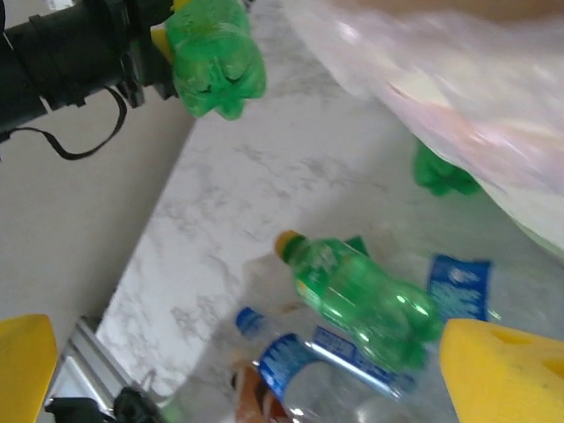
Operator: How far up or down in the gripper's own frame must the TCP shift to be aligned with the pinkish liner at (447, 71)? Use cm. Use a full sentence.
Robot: The TCP, moving up or down in gripper coordinates to center on the pinkish liner at (447, 71), needs to go 5.8 centimetres up.
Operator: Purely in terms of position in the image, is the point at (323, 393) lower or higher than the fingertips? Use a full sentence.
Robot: The point at (323, 393) is lower in the image.
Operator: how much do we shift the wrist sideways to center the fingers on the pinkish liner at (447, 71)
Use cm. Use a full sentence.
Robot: Seen from the wrist camera, the pinkish liner at (447, 71) is offset from the fingertips by 4.4 centimetres right.
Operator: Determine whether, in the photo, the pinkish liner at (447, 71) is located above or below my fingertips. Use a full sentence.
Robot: In the photo, the pinkish liner at (447, 71) is above the fingertips.
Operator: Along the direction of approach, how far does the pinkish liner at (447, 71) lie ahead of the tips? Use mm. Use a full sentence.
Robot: The forward offset of the pinkish liner at (447, 71) from the gripper's fingertips along the gripper's axis is 21 millimetres.
